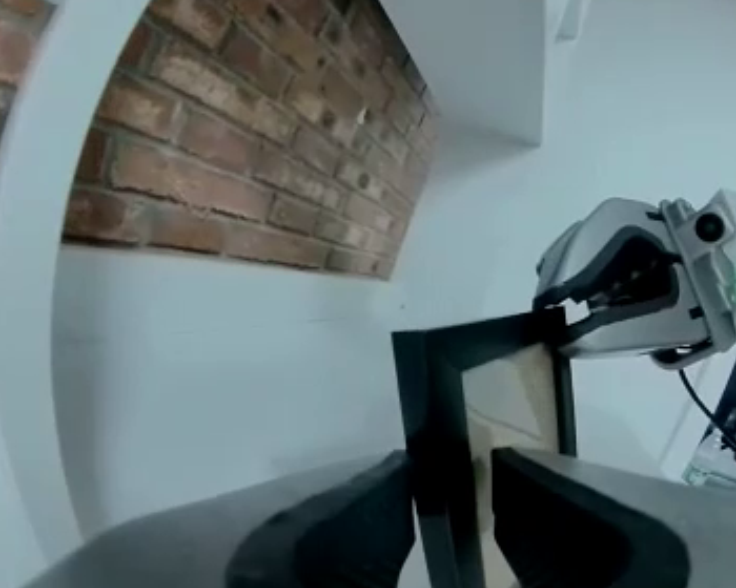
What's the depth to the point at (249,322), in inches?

~16.6 inches

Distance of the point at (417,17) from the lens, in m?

~0.394 metres

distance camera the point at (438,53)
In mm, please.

~465 millimetres

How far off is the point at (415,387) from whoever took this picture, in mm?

~94 millimetres

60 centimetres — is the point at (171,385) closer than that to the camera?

yep

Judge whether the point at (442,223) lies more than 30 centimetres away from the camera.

yep

